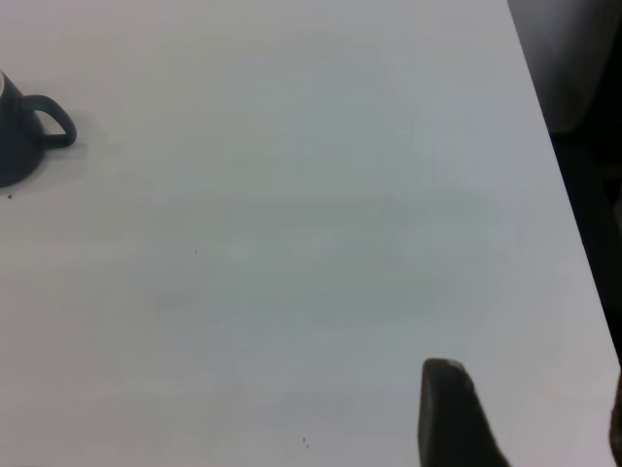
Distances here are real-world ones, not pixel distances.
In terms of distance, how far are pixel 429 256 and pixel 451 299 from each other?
0.043 meters

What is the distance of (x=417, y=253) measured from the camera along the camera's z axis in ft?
1.699

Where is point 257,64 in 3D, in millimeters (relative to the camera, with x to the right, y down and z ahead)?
(-51, -182, 620)

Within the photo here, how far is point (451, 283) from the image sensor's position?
50.5 centimetres

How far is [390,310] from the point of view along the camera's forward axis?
493 millimetres

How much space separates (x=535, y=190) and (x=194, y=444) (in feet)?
1.214

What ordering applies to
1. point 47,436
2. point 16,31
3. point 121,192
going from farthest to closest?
point 16,31, point 121,192, point 47,436

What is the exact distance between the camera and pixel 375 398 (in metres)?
0.460

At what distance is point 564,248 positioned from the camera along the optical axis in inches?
20.49

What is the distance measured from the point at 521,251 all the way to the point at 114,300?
1.153ft

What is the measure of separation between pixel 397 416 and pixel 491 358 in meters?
0.090

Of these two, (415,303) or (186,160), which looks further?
(186,160)

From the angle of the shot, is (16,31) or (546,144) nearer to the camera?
(546,144)

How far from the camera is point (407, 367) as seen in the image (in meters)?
0.471

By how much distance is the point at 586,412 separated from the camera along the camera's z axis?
17.94 inches

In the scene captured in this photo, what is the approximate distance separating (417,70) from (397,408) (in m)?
0.346

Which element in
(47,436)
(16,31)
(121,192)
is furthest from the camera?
(16,31)

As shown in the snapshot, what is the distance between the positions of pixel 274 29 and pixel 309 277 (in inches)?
11.63

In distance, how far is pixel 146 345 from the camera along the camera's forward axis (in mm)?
479

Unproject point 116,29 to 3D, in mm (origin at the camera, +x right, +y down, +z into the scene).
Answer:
(-204, -225, 641)

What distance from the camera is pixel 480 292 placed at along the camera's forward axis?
50.1cm

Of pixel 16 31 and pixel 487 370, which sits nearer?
pixel 487 370

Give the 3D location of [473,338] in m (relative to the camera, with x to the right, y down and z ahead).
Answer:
(0.137, 0.081, 0.483)
